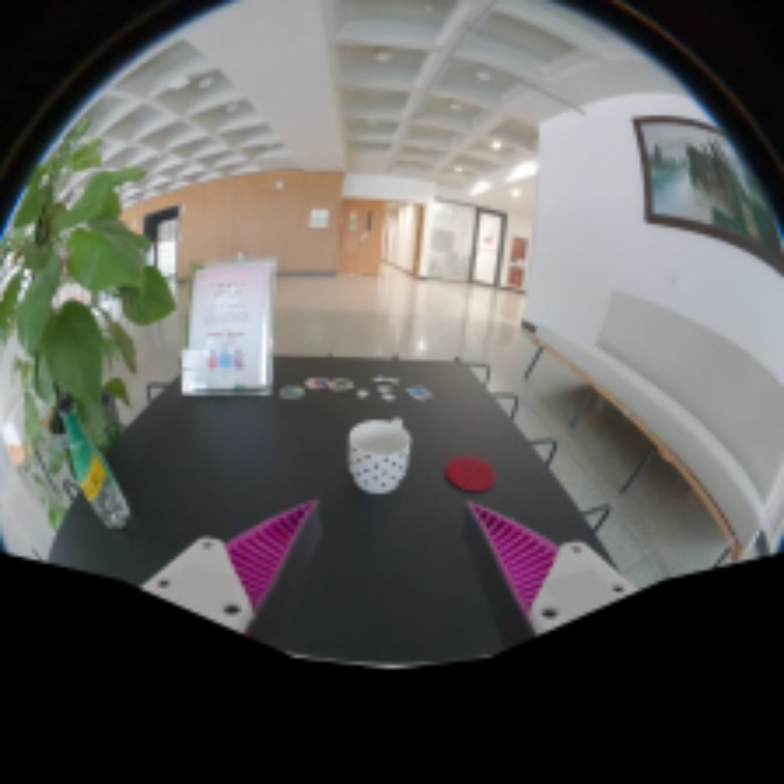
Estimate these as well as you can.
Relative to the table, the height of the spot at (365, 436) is 61 mm.
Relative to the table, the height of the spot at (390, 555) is 0 mm.
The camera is 333 mm above the table.
